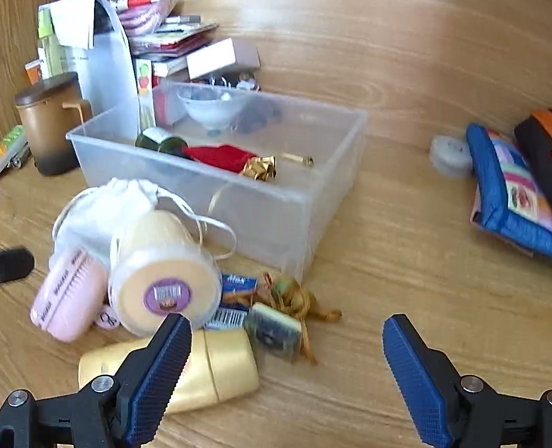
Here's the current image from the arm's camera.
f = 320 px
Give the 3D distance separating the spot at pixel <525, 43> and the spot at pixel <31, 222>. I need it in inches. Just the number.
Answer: 24.1
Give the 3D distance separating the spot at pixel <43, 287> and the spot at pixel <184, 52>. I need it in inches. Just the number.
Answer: 13.2
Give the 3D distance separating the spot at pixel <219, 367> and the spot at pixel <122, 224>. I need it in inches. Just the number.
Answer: 4.9
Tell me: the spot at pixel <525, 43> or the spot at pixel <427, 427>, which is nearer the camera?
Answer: spot at pixel <427, 427>
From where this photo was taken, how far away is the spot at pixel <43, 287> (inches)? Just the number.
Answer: 5.8
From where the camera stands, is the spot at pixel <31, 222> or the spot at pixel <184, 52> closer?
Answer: spot at pixel <31, 222>
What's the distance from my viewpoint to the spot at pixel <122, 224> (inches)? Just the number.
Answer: 8.3
